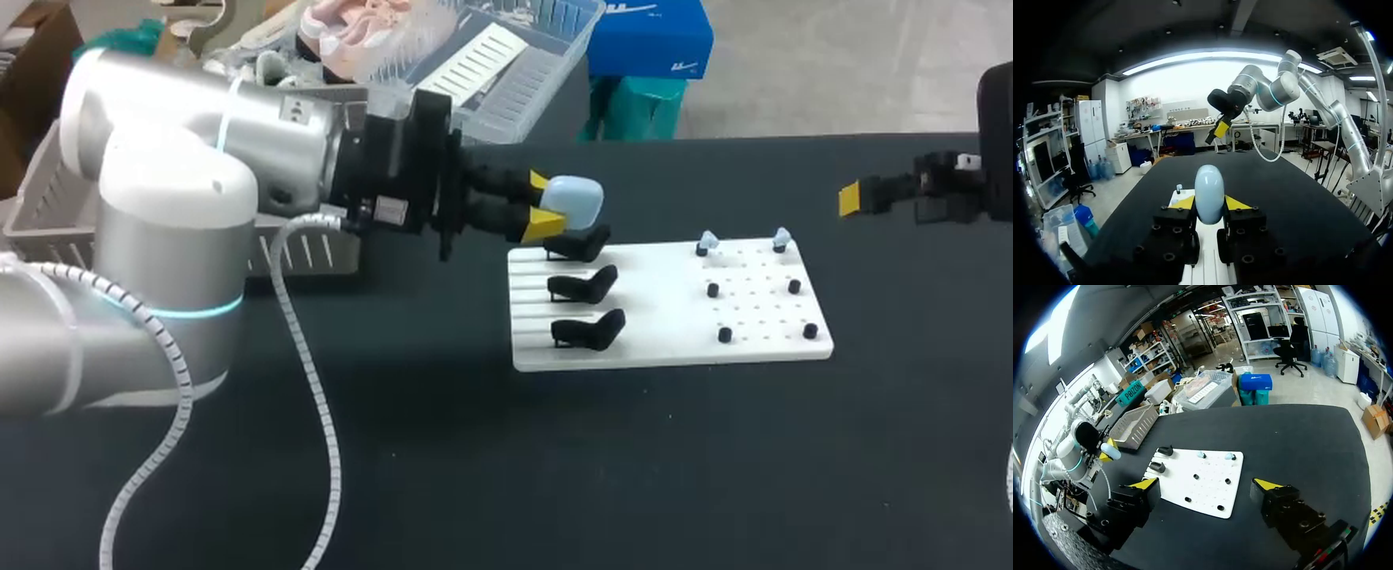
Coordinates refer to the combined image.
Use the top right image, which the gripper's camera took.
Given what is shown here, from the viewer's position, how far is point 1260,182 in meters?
0.411

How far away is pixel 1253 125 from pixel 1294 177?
2.060 metres

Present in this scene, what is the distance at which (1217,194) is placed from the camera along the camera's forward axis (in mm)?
89

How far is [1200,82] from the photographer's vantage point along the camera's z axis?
2827 mm

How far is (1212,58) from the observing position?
2.645 m

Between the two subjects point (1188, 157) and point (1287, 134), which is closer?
point (1188, 157)

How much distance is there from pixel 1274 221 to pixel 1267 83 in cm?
44.5

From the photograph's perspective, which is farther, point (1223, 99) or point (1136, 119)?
point (1136, 119)

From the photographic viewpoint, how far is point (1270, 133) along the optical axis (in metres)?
3.025

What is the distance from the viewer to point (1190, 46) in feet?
7.335

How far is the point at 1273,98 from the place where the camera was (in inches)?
14.81

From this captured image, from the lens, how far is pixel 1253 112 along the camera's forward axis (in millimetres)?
2590

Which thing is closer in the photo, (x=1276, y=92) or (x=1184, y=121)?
(x=1276, y=92)

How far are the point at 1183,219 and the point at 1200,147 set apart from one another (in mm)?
3141

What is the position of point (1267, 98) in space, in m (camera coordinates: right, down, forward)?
(0.204, -0.187, 0.396)

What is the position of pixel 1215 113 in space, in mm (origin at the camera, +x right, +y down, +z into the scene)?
(99, -888, 3017)

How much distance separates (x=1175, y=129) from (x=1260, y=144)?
76.85 inches
